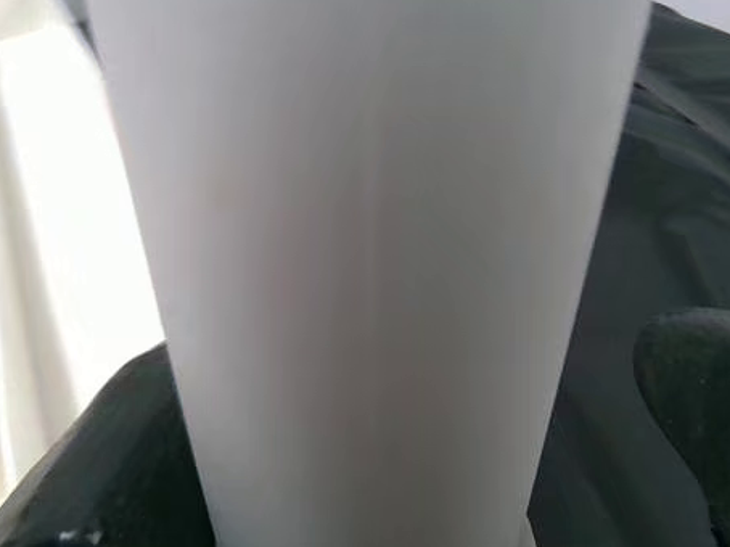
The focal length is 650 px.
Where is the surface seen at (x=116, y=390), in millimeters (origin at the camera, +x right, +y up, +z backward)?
(-27, -13, -72)

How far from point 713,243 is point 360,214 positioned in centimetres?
24.0

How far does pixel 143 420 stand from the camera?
66 mm

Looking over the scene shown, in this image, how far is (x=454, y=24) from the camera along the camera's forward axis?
1.85 inches

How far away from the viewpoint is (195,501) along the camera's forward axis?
2.60 inches

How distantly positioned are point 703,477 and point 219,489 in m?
0.056

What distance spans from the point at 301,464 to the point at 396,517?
0.011 meters

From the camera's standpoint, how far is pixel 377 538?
0.206ft

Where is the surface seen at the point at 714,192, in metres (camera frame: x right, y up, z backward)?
(0.157, 0.036, -0.280)

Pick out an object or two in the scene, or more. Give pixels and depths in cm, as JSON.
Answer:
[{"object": "leg", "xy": [372, 222], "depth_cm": 5.4}]

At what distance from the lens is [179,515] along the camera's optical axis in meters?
0.064

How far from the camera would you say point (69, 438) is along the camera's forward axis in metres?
0.068

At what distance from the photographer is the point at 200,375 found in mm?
60

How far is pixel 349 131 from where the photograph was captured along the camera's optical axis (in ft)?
0.165
